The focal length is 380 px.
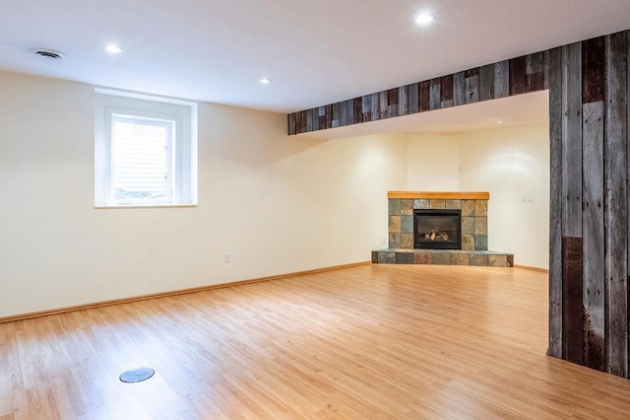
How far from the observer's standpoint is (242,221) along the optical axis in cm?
541

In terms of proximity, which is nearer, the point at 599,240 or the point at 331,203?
the point at 599,240

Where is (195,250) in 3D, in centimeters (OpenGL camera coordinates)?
(-157, -54, -499)

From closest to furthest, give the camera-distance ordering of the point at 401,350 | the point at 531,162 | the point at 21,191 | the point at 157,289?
the point at 401,350
the point at 21,191
the point at 157,289
the point at 531,162

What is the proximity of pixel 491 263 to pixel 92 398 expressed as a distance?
621 cm

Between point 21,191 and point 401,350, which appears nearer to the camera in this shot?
point 401,350

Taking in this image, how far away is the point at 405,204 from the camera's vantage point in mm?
7309

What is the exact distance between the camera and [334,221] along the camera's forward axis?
6.50 m

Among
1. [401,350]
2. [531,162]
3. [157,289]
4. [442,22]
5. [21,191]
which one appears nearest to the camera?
[442,22]

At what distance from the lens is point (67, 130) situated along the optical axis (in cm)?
407

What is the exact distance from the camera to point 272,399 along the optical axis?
2.33 m

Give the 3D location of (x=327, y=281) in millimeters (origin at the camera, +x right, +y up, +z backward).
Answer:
(181, -1052, -5605)

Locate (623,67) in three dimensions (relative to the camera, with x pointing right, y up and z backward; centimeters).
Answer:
(209, 96, -258)

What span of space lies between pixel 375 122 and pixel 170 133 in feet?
8.69

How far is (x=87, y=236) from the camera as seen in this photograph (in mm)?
4199

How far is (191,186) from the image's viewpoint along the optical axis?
16.7ft

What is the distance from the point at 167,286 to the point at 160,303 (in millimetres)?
349

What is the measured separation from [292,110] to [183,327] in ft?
10.8

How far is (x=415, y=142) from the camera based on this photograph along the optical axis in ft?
24.7

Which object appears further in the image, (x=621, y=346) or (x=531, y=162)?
(x=531, y=162)

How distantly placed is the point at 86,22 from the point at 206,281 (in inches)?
131

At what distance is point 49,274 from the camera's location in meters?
3.98

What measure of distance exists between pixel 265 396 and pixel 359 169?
5040mm
